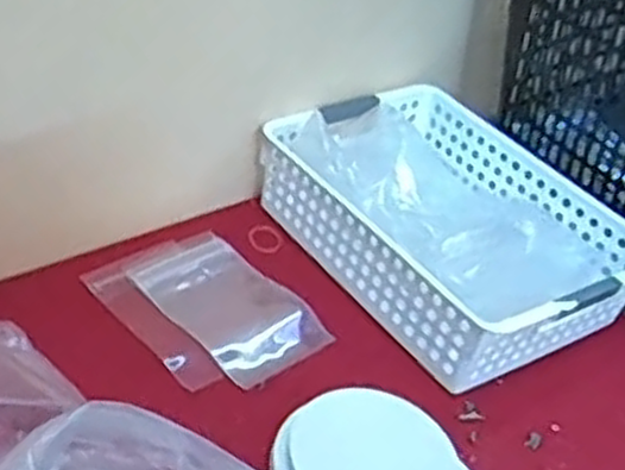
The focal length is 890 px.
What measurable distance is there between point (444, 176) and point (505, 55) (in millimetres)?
129

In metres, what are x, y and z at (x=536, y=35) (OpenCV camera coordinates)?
(0.205, -0.184, 0.889)

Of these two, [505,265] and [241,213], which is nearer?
[505,265]

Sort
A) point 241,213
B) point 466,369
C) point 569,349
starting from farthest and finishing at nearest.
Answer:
point 241,213 → point 569,349 → point 466,369

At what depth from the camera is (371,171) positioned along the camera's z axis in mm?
817

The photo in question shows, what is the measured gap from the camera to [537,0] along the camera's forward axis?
87.3 cm

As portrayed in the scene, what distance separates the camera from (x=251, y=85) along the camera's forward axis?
0.849 m

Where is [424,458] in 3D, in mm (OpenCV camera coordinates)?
(75, 153, 615)

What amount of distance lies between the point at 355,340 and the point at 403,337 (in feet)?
0.125

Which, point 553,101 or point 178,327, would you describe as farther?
point 553,101

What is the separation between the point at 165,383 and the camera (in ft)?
2.178

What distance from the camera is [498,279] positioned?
697 millimetres

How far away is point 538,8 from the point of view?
2.873ft

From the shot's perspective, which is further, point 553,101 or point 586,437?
point 553,101

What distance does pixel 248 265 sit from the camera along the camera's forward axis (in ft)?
2.575

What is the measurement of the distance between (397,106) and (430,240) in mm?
249

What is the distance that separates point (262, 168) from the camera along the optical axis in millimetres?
843

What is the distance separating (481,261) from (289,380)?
6.68 inches

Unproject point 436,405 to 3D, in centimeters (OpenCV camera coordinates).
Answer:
(9.4, 13.2, 70.1)

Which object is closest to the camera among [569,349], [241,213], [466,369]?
[466,369]

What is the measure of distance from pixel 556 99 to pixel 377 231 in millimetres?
266

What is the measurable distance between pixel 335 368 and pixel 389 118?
1.012 ft

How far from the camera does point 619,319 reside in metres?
0.808
